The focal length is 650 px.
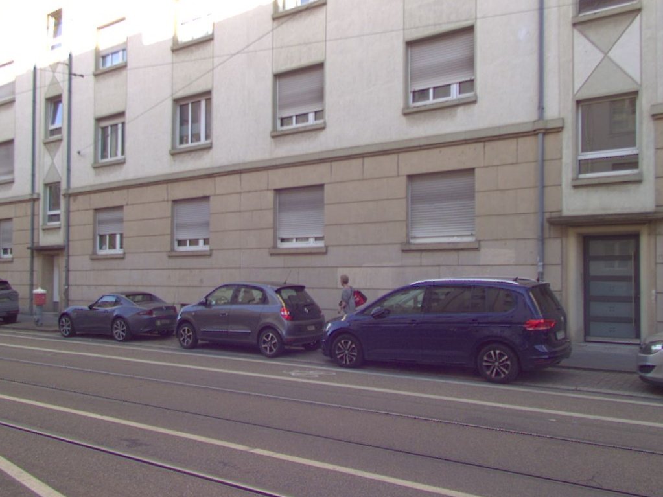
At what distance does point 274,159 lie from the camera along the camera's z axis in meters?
18.3

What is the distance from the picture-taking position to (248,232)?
61.2 ft

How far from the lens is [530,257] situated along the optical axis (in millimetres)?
14290

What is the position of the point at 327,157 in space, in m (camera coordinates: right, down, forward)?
(-0.13, -2.31, 17.08)

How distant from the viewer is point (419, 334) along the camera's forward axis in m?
11.2

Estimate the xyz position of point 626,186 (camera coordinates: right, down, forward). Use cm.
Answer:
(578, -117, 1341)

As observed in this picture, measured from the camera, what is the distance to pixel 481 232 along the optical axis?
587 inches

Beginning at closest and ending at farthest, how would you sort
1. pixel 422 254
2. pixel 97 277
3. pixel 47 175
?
pixel 422 254 < pixel 97 277 < pixel 47 175

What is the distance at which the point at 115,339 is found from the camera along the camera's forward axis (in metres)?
16.0

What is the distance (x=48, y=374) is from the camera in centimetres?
996

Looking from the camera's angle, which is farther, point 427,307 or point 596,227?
point 596,227

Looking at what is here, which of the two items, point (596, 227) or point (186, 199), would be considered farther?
point (186, 199)

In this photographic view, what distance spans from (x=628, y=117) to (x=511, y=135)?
3.53 m

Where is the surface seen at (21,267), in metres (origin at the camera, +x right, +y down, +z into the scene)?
(-12.52, 0.73, 25.06)

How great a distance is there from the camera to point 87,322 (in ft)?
54.7

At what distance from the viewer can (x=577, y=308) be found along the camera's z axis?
13750 millimetres

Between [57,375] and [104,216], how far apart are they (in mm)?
13526

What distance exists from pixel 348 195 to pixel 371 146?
136 centimetres

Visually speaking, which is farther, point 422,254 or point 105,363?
point 422,254

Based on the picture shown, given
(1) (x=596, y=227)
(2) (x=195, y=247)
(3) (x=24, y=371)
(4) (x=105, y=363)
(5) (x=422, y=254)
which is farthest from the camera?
(2) (x=195, y=247)

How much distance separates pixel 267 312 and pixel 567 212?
654 centimetres

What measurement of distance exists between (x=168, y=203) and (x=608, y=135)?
1271cm

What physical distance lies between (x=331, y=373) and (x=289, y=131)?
8501mm
